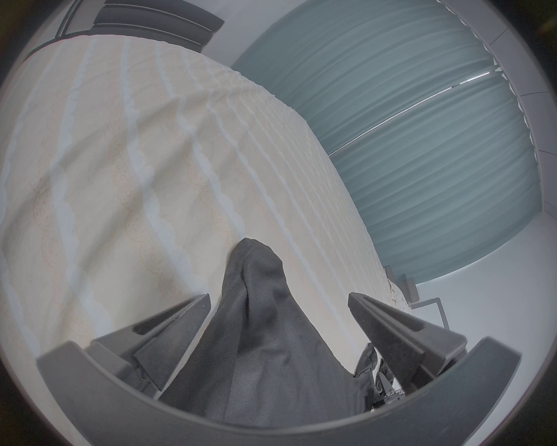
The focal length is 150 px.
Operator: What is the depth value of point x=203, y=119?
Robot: 18.1 cm
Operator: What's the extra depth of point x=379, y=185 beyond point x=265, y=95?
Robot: 65.1 cm
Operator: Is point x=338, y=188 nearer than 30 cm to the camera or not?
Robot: nope
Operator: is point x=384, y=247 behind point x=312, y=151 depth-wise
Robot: yep
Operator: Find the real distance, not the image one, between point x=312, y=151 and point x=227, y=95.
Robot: 47.7 cm
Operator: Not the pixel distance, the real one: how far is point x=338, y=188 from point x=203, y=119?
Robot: 70.5 cm
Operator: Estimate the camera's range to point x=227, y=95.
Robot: 26.1 cm
